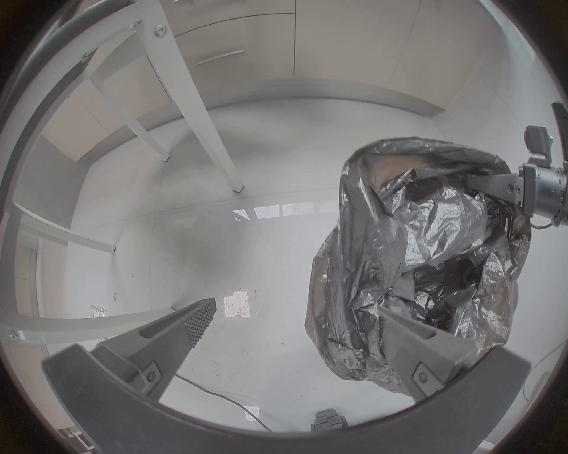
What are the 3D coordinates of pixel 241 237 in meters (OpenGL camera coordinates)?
(-0.102, -0.025, -0.357)

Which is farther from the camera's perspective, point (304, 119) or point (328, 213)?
point (304, 119)

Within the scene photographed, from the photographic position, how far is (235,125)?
470 mm

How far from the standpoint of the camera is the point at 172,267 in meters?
0.335

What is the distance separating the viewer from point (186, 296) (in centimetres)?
31.5

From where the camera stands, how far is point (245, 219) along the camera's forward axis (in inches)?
14.59

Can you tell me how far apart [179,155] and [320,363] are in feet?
2.434

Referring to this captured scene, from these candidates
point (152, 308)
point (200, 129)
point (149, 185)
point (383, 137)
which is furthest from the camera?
point (383, 137)

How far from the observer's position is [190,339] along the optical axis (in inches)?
2.48

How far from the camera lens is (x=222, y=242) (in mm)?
354

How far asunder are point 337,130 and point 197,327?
0.603m

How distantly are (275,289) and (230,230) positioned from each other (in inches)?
6.91

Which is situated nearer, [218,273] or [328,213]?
[218,273]

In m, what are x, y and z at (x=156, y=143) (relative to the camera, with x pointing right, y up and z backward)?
(-0.414, 0.272, -0.367)

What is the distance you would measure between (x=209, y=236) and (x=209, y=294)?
13.9 cm

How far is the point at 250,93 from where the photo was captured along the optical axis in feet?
1.578

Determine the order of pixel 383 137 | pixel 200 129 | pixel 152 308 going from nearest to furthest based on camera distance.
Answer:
pixel 200 129, pixel 152 308, pixel 383 137

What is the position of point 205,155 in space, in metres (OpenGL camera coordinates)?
(-0.255, 0.231, -0.434)

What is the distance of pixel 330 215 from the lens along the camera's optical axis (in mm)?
372

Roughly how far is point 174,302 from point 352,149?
674 mm

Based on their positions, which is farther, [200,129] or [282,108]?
[282,108]

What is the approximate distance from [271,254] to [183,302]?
254 millimetres

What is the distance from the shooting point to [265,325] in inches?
11.76
